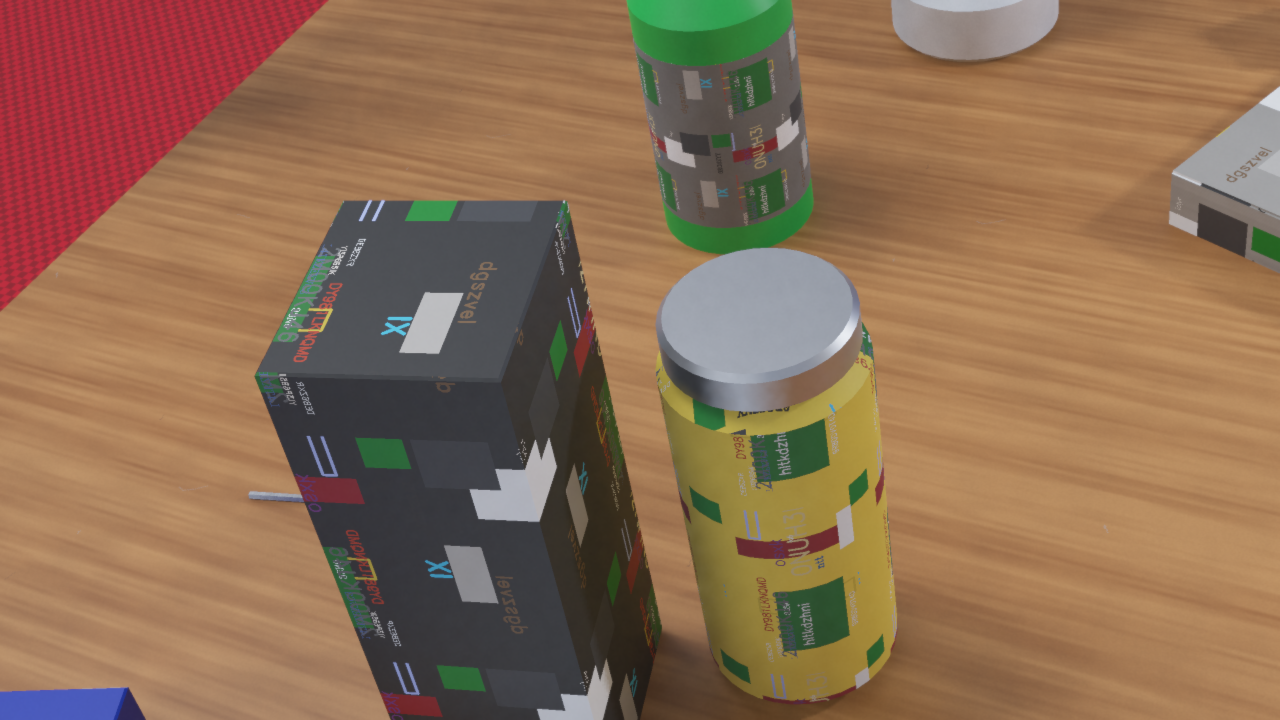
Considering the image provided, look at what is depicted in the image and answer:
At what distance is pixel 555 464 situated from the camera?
1.705 ft

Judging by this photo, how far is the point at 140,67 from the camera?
95.96 inches

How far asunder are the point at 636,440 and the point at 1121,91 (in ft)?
0.990

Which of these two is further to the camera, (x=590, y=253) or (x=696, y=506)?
(x=590, y=253)

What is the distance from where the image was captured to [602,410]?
567mm

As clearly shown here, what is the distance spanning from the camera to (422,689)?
1.879 ft

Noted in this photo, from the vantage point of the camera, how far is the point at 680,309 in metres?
0.543

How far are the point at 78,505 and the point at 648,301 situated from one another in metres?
0.252

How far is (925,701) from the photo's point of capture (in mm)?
611

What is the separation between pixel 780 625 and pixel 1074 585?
12.0 centimetres

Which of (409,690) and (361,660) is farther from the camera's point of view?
(361,660)

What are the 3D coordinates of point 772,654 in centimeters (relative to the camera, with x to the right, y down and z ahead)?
(4.3, 9.6, 59.5)

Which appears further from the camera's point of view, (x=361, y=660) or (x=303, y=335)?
(x=361, y=660)

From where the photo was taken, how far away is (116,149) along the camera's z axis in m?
2.294

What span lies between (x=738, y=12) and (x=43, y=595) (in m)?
0.357

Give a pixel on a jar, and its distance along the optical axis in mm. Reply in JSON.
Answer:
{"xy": [780, 471], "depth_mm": 537}

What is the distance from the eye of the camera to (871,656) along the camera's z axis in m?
0.608

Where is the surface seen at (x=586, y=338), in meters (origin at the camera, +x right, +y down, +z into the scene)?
(-0.016, -0.006, 0.548)
